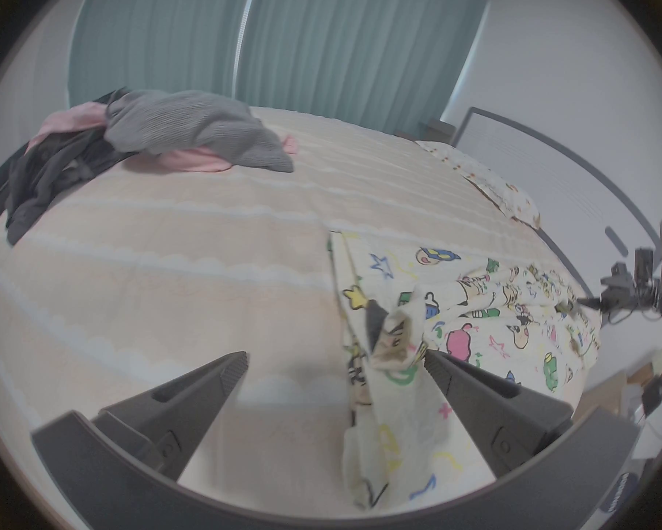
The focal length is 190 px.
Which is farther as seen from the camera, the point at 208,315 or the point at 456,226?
the point at 456,226

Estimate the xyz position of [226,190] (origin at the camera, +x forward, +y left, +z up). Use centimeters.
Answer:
(19.7, 12.2, 8.7)

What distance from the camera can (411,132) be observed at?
1394 mm

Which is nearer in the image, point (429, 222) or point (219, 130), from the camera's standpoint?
point (219, 130)

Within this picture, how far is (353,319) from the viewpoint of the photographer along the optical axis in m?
0.11

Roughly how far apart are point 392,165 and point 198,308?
0.50 metres

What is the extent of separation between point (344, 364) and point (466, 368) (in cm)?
6.5

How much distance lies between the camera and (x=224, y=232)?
0.15m

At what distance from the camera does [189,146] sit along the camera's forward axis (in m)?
0.18

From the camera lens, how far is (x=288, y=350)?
4.01 inches

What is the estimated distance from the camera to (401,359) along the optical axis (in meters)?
0.09

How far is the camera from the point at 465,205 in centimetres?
40.4

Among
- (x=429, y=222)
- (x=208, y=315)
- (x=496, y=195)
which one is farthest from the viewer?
(x=496, y=195)

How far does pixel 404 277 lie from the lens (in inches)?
5.82

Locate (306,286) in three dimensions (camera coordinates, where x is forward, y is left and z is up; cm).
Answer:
(13.5, 1.8, -1.6)

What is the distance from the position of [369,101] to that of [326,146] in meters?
1.21

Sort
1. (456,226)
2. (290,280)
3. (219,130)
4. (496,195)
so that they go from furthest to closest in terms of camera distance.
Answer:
(496,195) > (456,226) > (219,130) > (290,280)

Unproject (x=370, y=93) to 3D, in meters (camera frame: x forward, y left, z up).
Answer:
(1.065, -0.284, 1.256)

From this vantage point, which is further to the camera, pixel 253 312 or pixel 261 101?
pixel 261 101

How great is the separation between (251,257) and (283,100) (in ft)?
4.79

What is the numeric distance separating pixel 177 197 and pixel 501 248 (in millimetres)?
536

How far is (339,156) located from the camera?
0.38 m

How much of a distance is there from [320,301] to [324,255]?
0.04m
